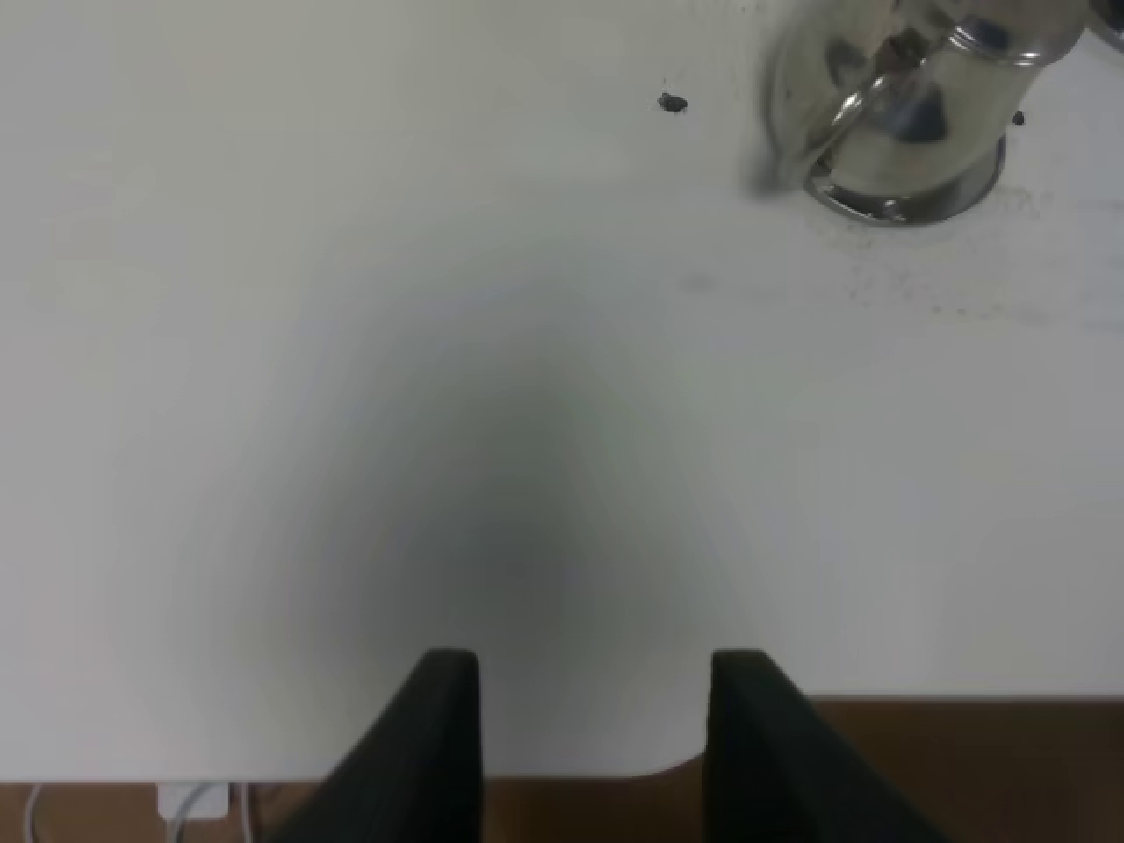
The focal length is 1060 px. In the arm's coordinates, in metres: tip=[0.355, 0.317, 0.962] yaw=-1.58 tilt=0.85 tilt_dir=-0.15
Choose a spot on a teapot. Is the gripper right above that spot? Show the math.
Teapot: pixel (914, 97)
Where the gripper would land: (468, 834)
Error right in the image ≈ 0.131 m
Error up in the image ≈ 0.218 m
Image right, in the arm's axes = (cos(yaw), sin(yaw)) = (cos(-1.58), sin(-1.58)) = (-0.009, -1.000)
Image up, in the arm's axes = (-sin(yaw), cos(yaw)) = (1.000, -0.009)
Move = error right × image right + error up × image up = 0.131 × (-0.009, -1.000) + 0.218 × (1.000, -0.009) = (0.217, -0.133) m
Goal = tip + move = (0.355, 0.317) + (0.217, -0.133) = (0.572, 0.184) m
Length of the move = √(0.217² + (-0.133)²) = 0.255 m
Lined up (within 0.02 m)? 0.255 ≥ 0.02, so no
